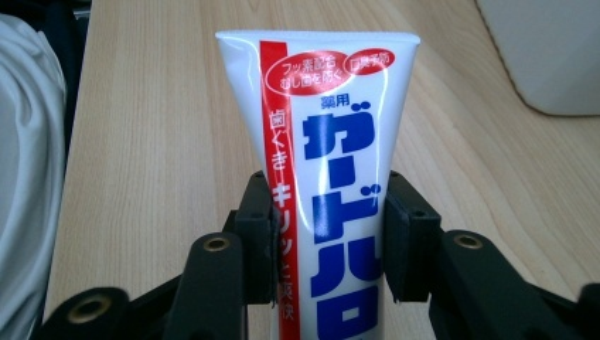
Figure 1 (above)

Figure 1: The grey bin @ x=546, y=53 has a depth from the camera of 0.181 m.
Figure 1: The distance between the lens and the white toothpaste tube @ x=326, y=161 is 0.076 m.
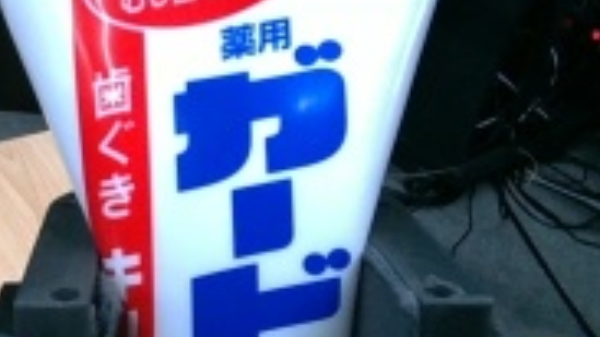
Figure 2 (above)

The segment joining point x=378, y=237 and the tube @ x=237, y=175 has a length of 0.022 m.
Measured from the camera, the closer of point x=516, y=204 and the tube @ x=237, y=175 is the tube @ x=237, y=175.
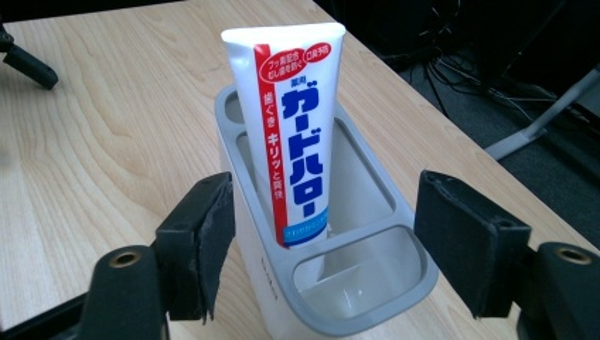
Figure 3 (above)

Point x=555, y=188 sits 1.352 m from the camera.
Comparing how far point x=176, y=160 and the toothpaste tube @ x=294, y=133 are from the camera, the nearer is the toothpaste tube @ x=294, y=133.
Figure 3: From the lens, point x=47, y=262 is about 0.217 m away.
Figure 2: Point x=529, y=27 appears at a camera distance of 1.819 m.
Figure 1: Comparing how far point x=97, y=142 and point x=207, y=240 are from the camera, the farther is point x=97, y=142.
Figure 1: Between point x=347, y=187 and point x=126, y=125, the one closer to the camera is point x=347, y=187.
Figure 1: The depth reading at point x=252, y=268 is 0.075 m.
